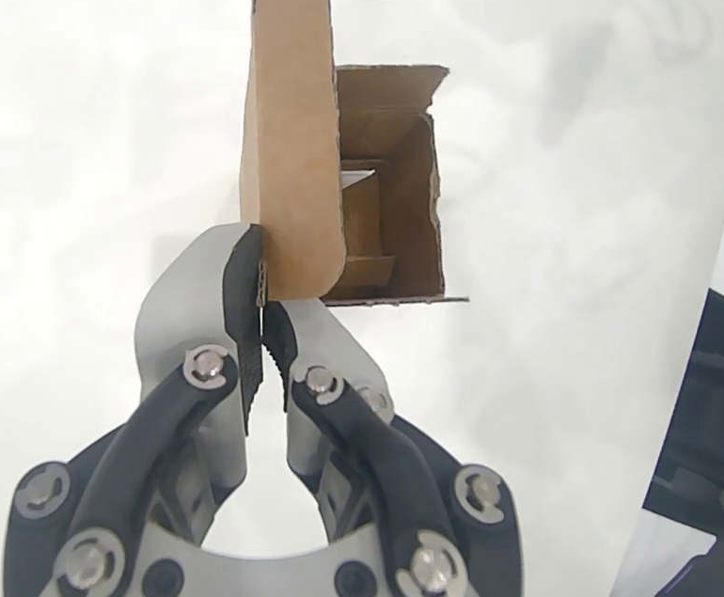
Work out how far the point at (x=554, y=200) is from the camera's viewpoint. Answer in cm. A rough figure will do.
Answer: 33cm.
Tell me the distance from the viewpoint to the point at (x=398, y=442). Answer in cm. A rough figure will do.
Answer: 8cm.
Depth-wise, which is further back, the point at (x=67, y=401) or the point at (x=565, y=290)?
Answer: The point at (x=565, y=290).
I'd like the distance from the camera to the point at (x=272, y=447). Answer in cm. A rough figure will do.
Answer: 26cm.
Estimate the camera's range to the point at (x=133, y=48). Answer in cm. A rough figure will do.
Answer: 23cm.
